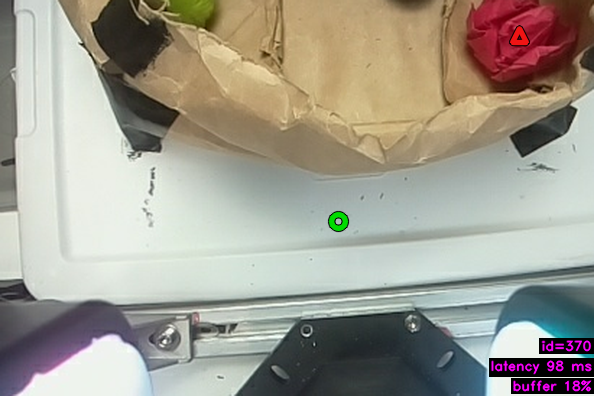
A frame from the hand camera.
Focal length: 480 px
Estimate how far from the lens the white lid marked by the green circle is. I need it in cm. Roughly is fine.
approx. 29 centimeters
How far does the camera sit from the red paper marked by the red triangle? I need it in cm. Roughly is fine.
approx. 25 centimeters
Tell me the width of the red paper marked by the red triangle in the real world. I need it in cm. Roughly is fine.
approx. 6 centimeters
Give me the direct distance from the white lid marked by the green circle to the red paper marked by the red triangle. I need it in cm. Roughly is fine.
approx. 15 centimeters
